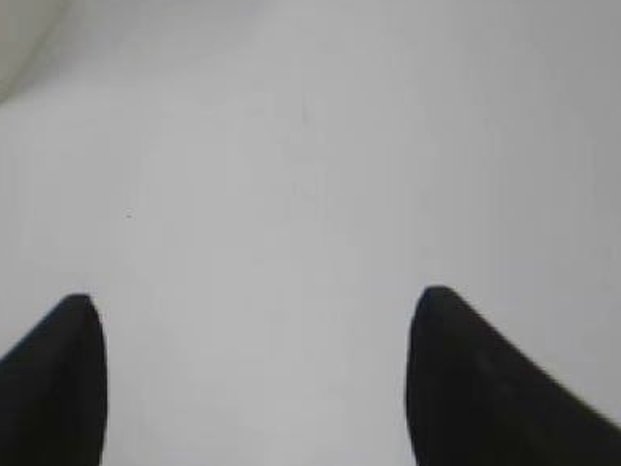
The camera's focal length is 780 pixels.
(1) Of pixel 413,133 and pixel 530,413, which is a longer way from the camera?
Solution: Checking pixel 413,133 against pixel 530,413, the farther from the camera turns out to be pixel 413,133.
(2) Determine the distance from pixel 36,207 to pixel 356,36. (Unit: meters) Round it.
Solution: distance from pixel 36,207 to pixel 356,36 is roughly 0.19m
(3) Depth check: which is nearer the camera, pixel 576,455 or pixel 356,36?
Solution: Of pixel 356,36 and pixel 576,455, the one nearer the lens is pixel 576,455.
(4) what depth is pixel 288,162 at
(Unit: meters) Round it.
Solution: In this image, the depth of pixel 288,162 is roughly 0.38m.
